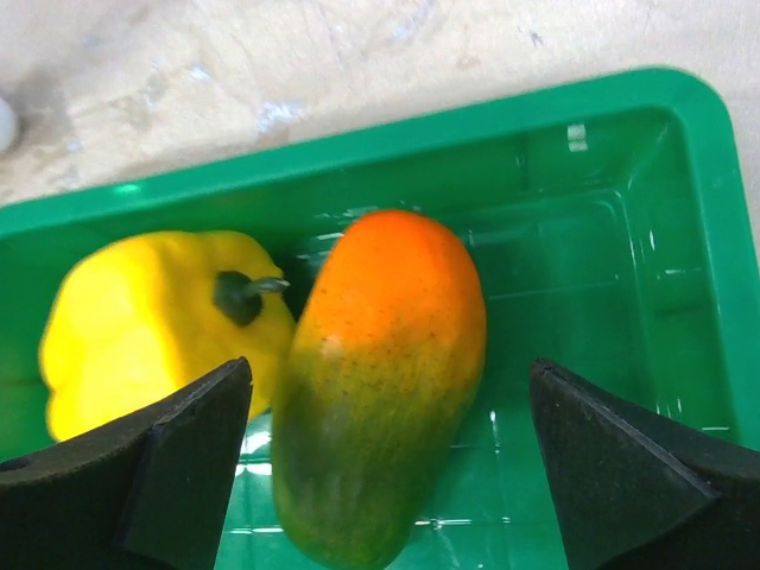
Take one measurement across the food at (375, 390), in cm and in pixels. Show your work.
Physical size ≈ 5.5 cm
Opposite edges: (289, 355), (459, 425)
Size in the image = √((459 - 289)² + (425 - 355)²) = 184 px
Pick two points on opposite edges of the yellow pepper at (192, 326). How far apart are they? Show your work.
Physical size ≈ 8.6 cm
Opposite edges: (41, 343), (291, 315)
Size in the image = √((291 - 41)² + (343 - 315)²) = 252 px
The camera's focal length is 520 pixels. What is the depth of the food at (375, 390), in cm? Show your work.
Depth = focal length × physical size / size in the image = 520 × 5.5 / 184 = 15.5 cm
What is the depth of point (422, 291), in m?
0.145
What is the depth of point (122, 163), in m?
0.246
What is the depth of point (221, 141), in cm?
23.4
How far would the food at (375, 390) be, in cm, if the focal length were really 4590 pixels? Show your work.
Depth = focal length × physical size / size in the image = 4590 × 5.5 / 184 = 137.2 cm
